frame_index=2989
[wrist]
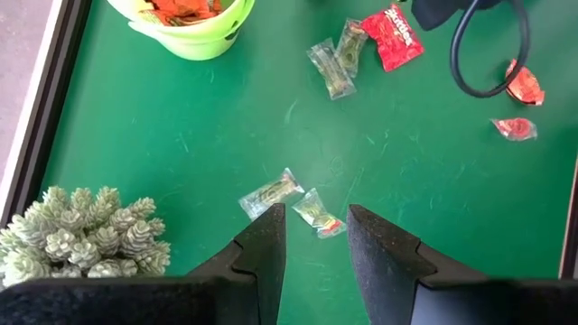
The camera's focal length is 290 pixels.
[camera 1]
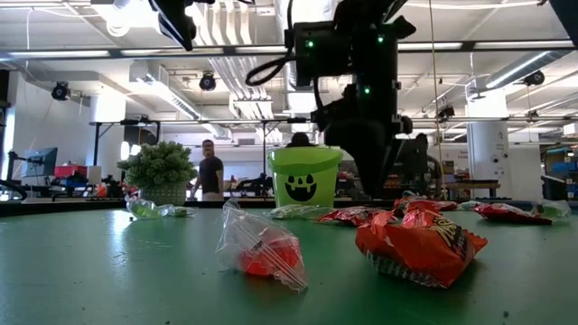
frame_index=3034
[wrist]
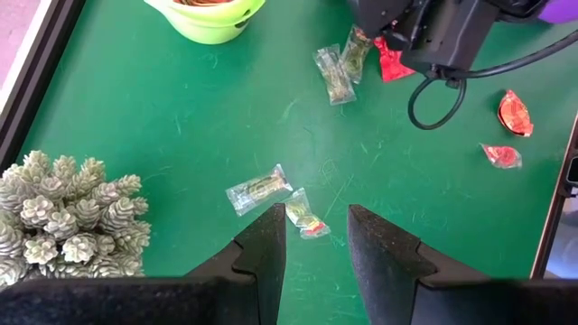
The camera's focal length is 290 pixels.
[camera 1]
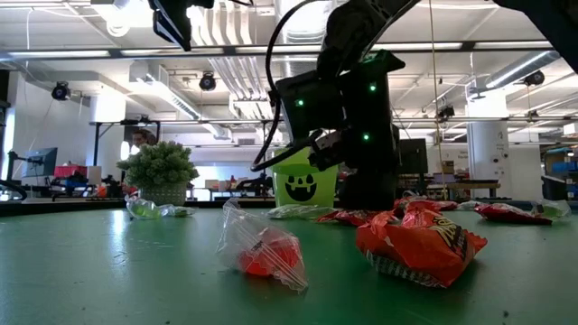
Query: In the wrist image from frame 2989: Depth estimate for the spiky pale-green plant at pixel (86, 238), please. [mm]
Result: About 245 millimeters
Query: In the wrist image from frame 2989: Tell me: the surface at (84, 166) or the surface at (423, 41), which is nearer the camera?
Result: The surface at (84, 166)
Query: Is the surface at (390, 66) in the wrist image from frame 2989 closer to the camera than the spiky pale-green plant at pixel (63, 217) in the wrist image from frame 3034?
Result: No
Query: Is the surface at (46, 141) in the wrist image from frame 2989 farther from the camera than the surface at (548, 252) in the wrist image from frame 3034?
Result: No
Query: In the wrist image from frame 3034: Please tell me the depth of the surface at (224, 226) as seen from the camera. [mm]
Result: About 370 millimeters
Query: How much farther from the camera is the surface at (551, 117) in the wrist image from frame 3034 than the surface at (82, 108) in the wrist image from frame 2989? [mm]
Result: 107 millimeters
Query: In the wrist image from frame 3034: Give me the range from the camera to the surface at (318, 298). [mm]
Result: About 392 millimeters
